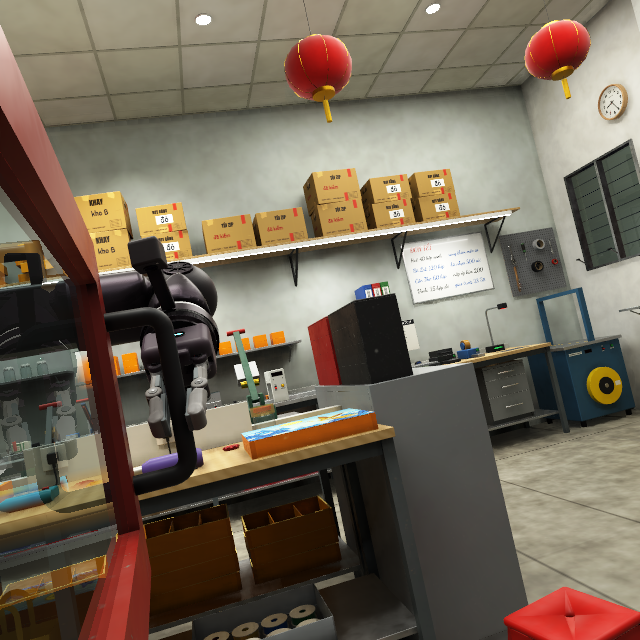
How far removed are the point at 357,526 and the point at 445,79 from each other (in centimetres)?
479.9

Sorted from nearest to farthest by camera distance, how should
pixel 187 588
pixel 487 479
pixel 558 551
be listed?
1. pixel 487 479
2. pixel 187 588
3. pixel 558 551

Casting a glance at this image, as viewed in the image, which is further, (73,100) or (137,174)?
(137,174)

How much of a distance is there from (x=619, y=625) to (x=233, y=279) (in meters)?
4.172

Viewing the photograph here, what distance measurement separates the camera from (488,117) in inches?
230.58

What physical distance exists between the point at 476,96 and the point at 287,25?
260.5 cm

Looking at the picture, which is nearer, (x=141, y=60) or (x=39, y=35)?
(x=39, y=35)

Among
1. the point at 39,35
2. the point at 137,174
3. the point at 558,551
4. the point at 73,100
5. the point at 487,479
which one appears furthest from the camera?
the point at 137,174

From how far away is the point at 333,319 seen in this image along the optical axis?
2.212 metres

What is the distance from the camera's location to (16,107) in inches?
6.97

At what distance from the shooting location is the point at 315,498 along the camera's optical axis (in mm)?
2660

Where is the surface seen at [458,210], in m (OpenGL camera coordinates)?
(1.316, 1.040, -5.152)

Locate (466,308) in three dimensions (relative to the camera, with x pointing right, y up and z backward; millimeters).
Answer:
(1492, 117, -5522)

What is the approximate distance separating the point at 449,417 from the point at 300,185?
383.6cm

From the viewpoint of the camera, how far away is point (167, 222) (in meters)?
4.550

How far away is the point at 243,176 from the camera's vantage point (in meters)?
5.185

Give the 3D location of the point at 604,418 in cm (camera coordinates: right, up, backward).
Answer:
(269.5, -93.3, -513.7)

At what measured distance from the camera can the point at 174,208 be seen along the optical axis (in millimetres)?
4574

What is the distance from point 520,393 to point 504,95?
3297 mm

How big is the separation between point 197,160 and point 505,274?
10.847 feet

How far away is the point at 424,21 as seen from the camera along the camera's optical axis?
4439 millimetres

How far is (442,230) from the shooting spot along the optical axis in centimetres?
557.1

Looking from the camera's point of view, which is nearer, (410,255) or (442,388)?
(442,388)
